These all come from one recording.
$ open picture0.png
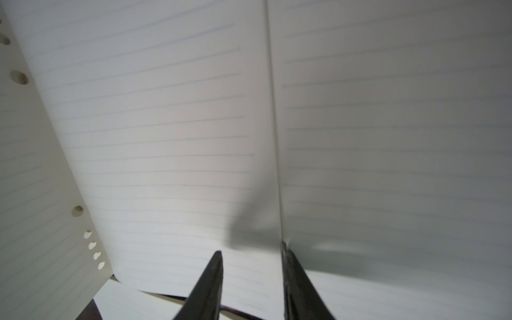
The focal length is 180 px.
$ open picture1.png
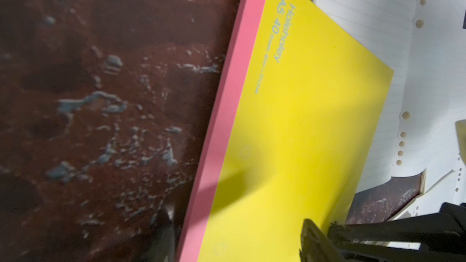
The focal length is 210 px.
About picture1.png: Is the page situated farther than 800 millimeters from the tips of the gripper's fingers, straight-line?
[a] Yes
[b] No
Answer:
[b] No
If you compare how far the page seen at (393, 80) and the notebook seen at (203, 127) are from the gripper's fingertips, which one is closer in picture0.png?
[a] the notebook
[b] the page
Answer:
[a] the notebook
